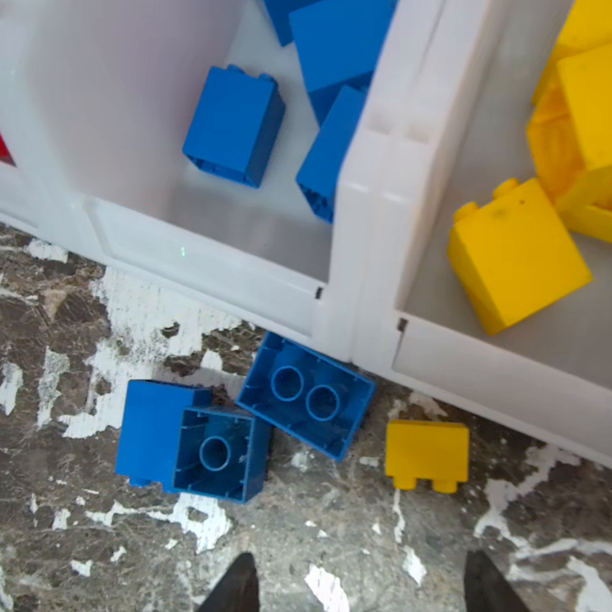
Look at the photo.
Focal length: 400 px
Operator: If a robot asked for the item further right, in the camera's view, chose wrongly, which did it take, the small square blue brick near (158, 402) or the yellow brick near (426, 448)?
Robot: the small square blue brick
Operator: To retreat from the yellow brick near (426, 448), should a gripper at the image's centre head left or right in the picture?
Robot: left
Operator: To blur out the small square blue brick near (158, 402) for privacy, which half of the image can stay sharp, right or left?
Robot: right
